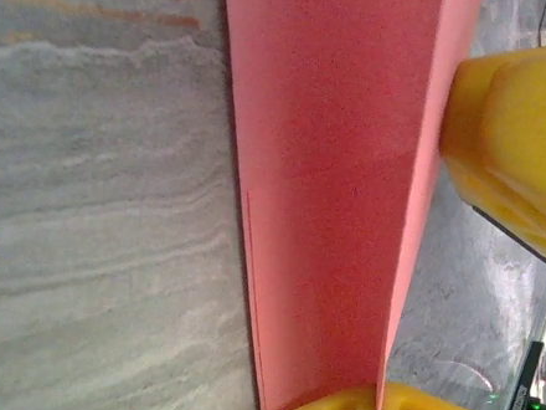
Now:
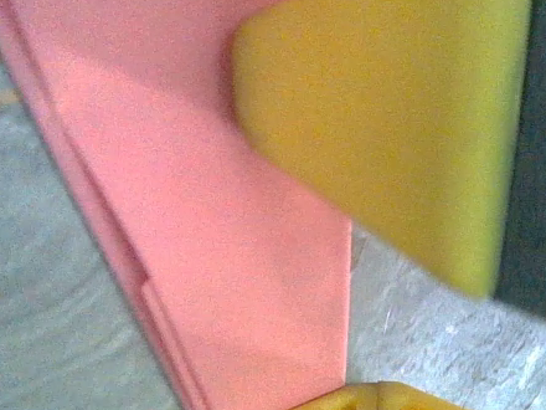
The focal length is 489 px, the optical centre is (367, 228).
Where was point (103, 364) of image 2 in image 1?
[204, 257]
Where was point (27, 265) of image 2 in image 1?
[179, 153]
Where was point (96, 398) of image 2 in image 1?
[196, 285]
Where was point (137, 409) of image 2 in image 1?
[216, 307]
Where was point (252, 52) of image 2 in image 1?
moved
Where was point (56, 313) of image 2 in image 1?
[187, 201]
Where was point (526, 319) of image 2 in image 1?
[441, 329]
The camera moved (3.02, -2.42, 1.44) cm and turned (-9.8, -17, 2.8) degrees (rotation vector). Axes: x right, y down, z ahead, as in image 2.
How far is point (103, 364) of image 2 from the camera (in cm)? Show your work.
In image 1: (204, 257)
Lens distortion: small
Corrected for the turn = (204, 257) rotated by (9.8, 17, -2.8) degrees = (354, 177)
Parallax in x = 354 - 103 = 251 px
Pixels from centre = 354 - 367 = -13 px
Depth = (focal length * move right - pixels from centre * move ahead) / parallax = (489 * 3.02 - (-13) * 1.44) / 251 = (1476.78 - (-18.72)) / 251 = 1495.5 / 251 = 6.0 cm
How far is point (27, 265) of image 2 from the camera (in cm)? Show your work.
In image 1: (179, 153)
Lens distortion: small
Corrected for the turn = (179, 153) rotated by (9.8, 17, -2.8) degrees = (323, 78)
Parallax in x = 323 - 27 = 296 px
Pixels from centre = 323 - 367 = -44 px
Depth = (focal length * move right - pixels from centre * move ahead) / parallax = (489 * 3.02 - (-44) * 1.44) / 296 = (1476.78 - (-63.36)) / 296 = 1540.14 / 296 = 5.2 cm
